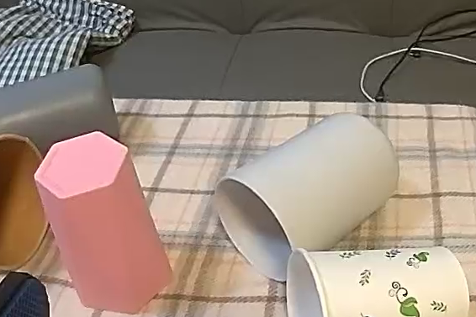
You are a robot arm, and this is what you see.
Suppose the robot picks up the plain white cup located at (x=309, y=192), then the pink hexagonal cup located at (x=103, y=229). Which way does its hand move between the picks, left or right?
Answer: left
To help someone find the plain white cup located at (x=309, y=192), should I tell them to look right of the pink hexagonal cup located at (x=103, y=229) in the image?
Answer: yes
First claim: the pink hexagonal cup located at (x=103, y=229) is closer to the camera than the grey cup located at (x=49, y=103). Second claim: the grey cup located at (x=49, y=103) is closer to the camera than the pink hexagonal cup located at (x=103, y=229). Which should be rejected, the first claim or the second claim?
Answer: the second claim
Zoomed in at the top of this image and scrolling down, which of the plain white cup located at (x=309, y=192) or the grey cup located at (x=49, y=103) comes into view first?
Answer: the grey cup
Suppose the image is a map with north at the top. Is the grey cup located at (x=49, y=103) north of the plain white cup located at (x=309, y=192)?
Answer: yes
